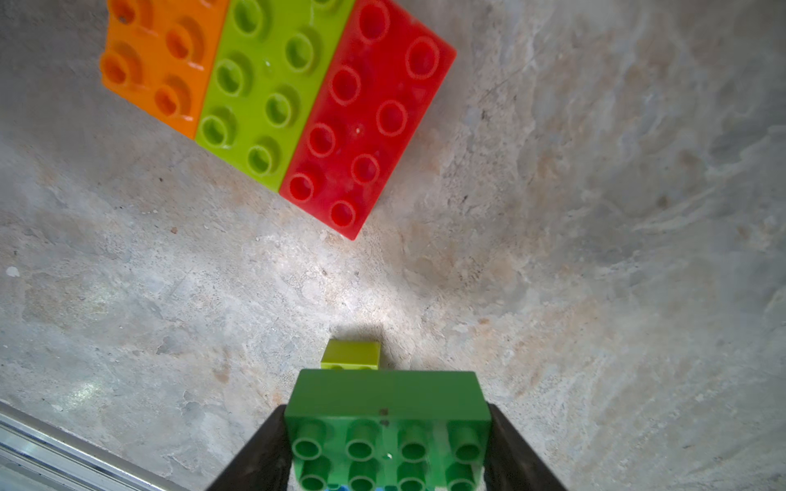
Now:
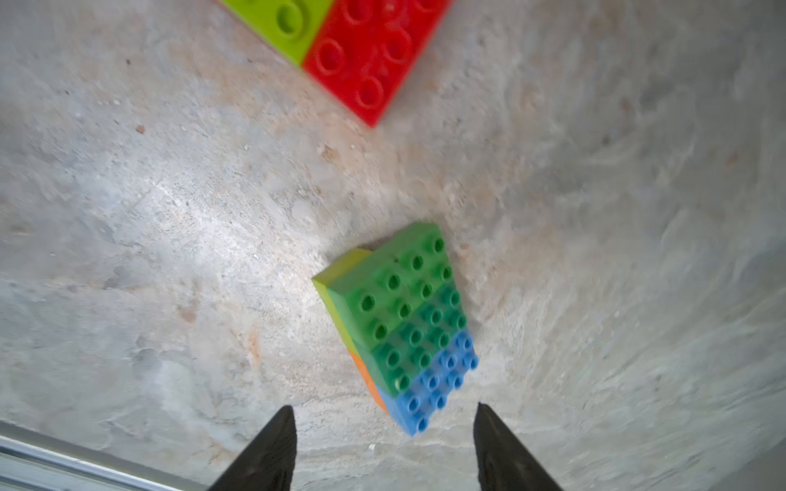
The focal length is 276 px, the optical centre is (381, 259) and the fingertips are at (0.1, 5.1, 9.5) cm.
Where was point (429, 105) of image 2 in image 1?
[430, 185]
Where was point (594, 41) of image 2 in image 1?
[634, 94]
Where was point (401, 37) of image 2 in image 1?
[368, 161]
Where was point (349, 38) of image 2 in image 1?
[317, 169]
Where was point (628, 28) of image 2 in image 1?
[683, 72]
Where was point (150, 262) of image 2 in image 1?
[189, 334]
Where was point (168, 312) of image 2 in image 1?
[206, 374]
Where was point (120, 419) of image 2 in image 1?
[177, 455]
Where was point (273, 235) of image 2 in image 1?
[287, 311]
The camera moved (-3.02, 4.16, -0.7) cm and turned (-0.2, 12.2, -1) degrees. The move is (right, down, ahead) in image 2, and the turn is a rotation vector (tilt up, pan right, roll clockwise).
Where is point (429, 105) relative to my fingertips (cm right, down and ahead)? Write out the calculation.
Same point in image 1: (430, 185)
Lens distortion: small
With the camera's turn undone = (430, 185) rotated by (0.2, -12.2, 1) degrees = (372, 185)
Parallax in y = 185 − 105 = 80 px
Pixels from centre = 185 − 259 = -74 px
Depth = (focal length × move down − pixels from centre × move ahead) ÷ parallax = (276 × 4.16 − (-74) × (-0.7)) ÷ 80 = (1148.16 − 51.8) ÷ 80 = 1096.36 ÷ 80 = 13.7 cm
Right of the camera ≈ 2.4 cm
Down from the camera ≈ -7.1 cm
From the fingertips = (right, down, depth) − fingertips = (2.4, -7.1, 13.7) − (0.1, 5.1, 9.5) = (2.3, -12.2, 4.2) cm
Would the fingertips close on that exact spot? no
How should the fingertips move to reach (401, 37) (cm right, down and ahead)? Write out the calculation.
Same point in image 1: (368, 161)
Lens distortion: small
With the camera's turn undone = (368, 161) rotated by (0.2, -12.2, 1) degrees = (309, 156)
Parallax in y = 156 − 37 = 119 px
Pixels from centre = 156 − 259 = -103 px
Depth = (focal length × move down − pixels from centre × move ahead) ÷ parallax = (276 × 4.16 − (-103) × (-0.7)) ÷ 119 = (1148.16 − 72.1) ÷ 119 = 1076.06 ÷ 119 = 9.0 cm
Right of the camera ≈ 0.7 cm
Down from the camera ≈ -6.7 cm
From the fingertips = (right, down, depth) − fingertips = (0.7, -6.7, 9.0) − (0.1, 5.1, 9.5) = (0.6, -11.8, -0.5) cm
Would the fingertips close on that exact spot? no
